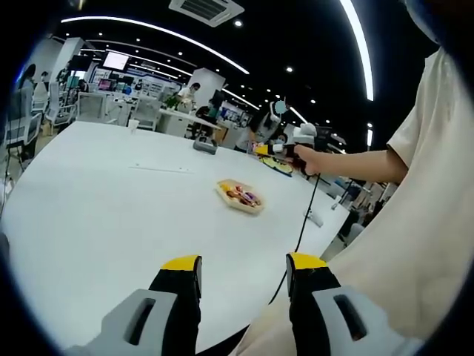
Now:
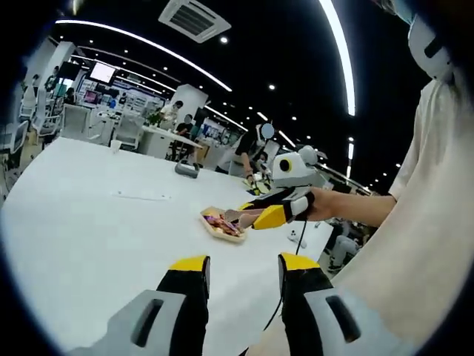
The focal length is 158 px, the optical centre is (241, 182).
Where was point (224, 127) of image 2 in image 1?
[242, 110]
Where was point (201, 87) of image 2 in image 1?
[217, 71]
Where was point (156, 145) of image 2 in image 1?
[174, 128]
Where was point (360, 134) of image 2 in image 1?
[378, 120]
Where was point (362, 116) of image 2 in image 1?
[380, 100]
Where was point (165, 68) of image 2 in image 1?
[180, 53]
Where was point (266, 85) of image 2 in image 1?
[283, 68]
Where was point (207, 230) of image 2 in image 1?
[223, 199]
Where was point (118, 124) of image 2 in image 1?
[135, 108]
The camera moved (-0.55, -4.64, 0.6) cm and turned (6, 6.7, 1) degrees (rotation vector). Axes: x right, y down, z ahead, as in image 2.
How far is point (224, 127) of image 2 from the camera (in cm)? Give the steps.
In image 1: (242, 110)
Lens distortion: too large to triangulate
Estimated depth ≈ 578.7 cm
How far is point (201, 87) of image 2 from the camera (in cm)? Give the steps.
In image 1: (217, 71)
Lens distortion: too large to triangulate
Estimated depth ≈ 500.8 cm
